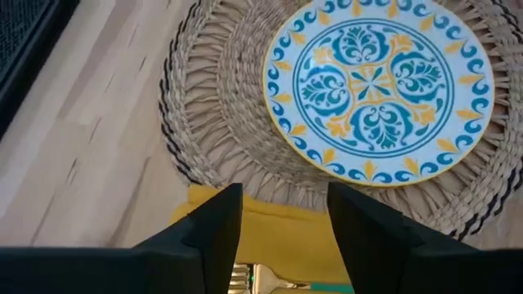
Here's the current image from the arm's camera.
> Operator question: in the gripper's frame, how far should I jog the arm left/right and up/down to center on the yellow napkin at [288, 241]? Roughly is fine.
1 cm to the right, 9 cm down
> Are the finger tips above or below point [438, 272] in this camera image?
above
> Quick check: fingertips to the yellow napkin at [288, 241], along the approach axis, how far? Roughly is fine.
~8 cm
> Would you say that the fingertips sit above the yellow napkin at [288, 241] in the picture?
yes
